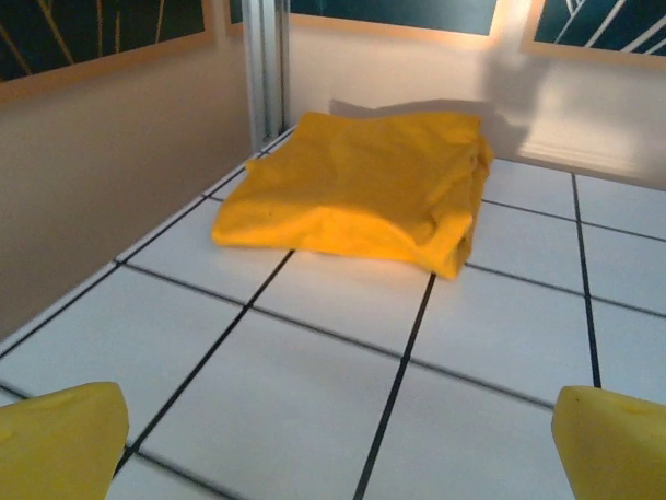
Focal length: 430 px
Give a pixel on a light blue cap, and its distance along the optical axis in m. not in the image
For this image, determine the depth of the spot at 406,202. I need it in m. 0.299 meters
Depth to the mustard t-shirt near 362,186, please. I need it in m. 0.318 meters
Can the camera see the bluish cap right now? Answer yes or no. no
